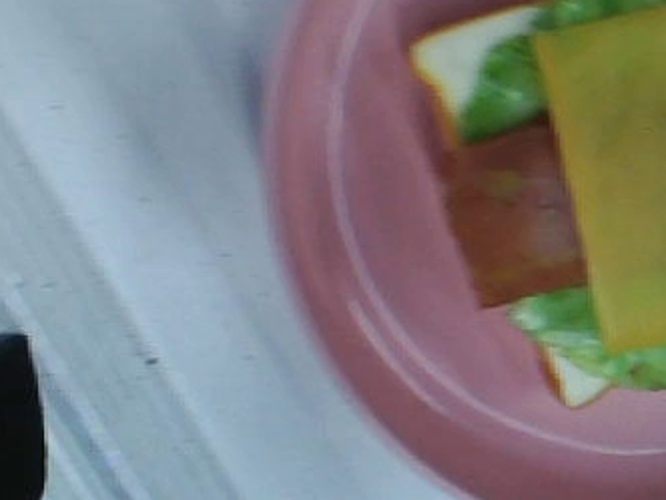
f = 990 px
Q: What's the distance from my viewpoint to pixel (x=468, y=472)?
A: 28.0 cm
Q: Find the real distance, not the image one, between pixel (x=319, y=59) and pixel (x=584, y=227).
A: 8.4 cm
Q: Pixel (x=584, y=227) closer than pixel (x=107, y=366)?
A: yes
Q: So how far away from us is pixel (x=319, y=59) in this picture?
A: 26.5 cm
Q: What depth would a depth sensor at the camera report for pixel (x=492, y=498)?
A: 27.5 cm
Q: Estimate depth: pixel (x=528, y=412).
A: 29.4 cm
